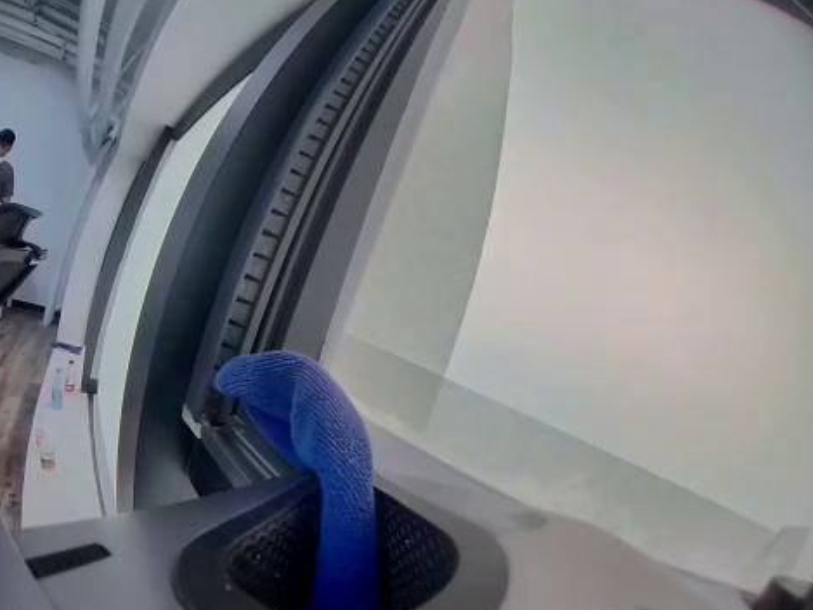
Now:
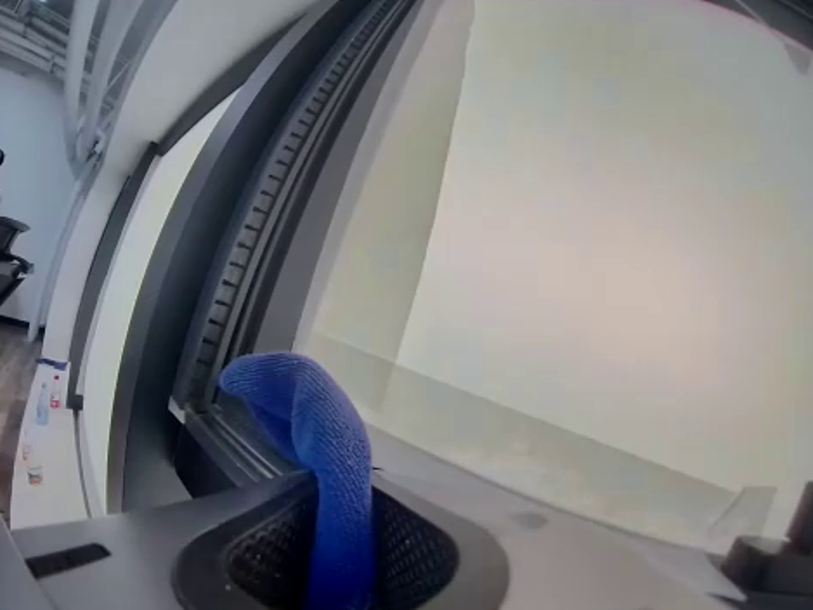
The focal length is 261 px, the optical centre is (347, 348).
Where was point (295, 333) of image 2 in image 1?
[325, 336]
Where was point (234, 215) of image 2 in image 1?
[256, 203]
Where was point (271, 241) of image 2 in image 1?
[300, 232]
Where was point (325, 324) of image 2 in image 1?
[359, 328]
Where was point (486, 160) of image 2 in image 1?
[545, 152]
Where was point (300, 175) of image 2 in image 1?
[331, 163]
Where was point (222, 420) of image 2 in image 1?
[244, 437]
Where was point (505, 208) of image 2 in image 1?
[569, 208]
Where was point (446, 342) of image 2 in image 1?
[502, 358]
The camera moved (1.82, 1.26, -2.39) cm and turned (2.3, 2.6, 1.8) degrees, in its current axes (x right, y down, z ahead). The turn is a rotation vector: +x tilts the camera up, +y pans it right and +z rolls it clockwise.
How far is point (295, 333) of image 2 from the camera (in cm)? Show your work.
Same point in image 1: (325, 336)
Lens distortion: small
With the camera's turn undone = (325, 336) rotated by (-2.3, -2.6, -1.8) degrees = (313, 347)
Disparity in x = 313 - 295 = 18 px
Pixels from centre = 313 - 347 = -34 px
Depth = (focal length · move right - pixels from centre · move ahead) / disparity = (261 · 1.82 - (-34) · (-2.39)) / 18 = (475.02 - 81.26) / 18 = 393.76 / 18 = 21.9 cm
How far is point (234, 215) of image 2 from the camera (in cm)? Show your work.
Same point in image 1: (256, 203)
Lens distortion: too large to triangulate
Depth by eye ≈ 17.9 cm
